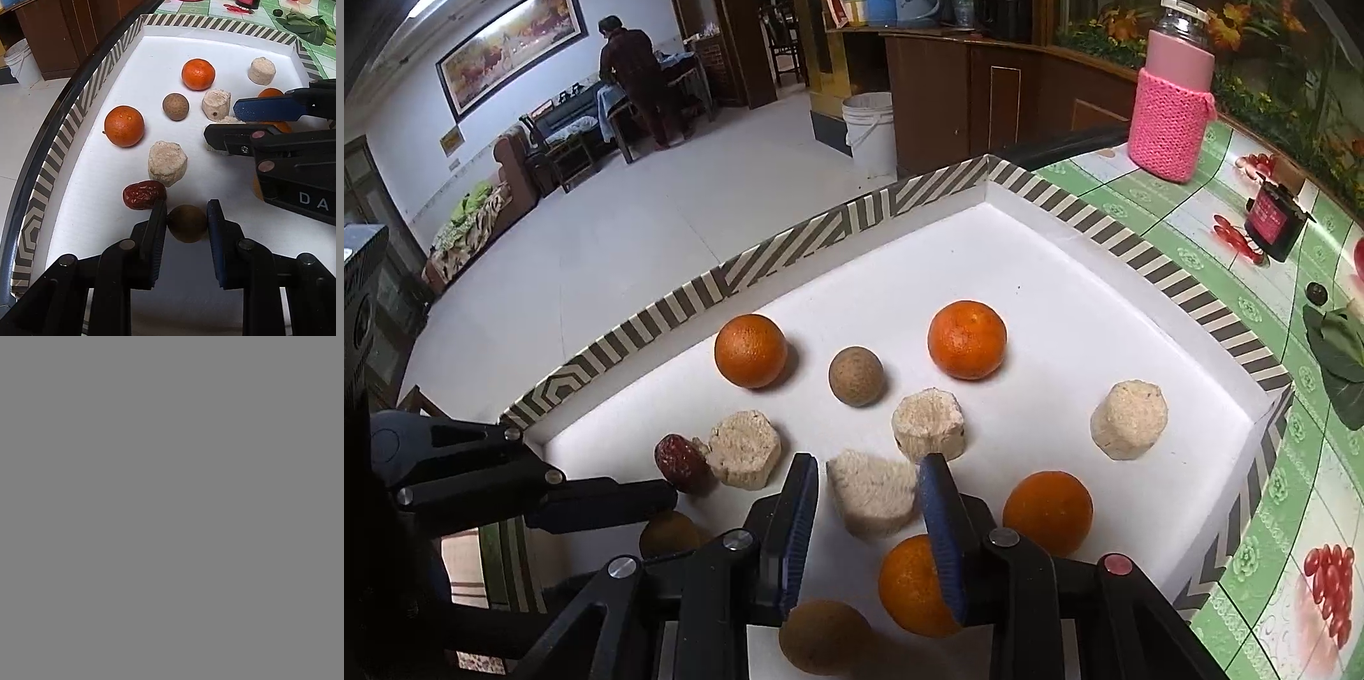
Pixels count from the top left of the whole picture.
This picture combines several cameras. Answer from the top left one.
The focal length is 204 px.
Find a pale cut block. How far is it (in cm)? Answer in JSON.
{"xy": [166, 163], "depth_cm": 13.5}
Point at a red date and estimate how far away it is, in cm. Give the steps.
Pixel: (143, 194)
Edges: (123, 199), (166, 192)
Span in pixels = √((166 - 123)² + (199 - 192)²) = 44 px
Real span ≈ 2.9 cm
Distance from the camera = focal length × real span / span in pixels = 204 × 2.9 / 44 = 13.4 cm
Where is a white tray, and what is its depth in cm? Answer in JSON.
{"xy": [163, 25], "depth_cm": 24.2}
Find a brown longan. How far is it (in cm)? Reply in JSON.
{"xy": [186, 222], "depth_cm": 11.3}
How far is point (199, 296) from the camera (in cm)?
10.5
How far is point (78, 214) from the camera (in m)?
0.128
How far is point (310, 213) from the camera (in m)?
0.061
